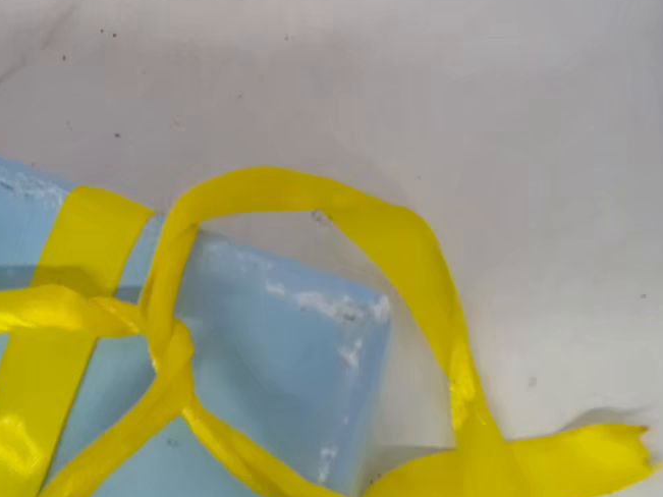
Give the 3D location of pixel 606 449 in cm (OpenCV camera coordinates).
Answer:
(7.3, 5.4, 21.3)

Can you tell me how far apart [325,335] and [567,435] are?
0.104 meters

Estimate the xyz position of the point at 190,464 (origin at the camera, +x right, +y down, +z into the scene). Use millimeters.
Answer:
(-29, 41, 134)

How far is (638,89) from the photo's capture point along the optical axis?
0.236 m

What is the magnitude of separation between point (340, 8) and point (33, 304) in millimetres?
149

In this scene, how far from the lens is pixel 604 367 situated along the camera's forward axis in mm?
219

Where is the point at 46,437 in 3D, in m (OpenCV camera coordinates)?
(-0.061, 0.037, 0.134)

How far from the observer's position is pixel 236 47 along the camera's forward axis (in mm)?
241

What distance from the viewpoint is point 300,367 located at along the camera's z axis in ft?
0.456

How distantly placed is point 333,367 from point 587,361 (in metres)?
0.106

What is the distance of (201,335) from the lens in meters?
0.138

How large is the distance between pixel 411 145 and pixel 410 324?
53 mm

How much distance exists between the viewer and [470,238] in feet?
0.744

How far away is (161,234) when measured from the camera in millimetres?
141

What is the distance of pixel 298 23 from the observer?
242 millimetres

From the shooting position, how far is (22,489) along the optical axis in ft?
0.433
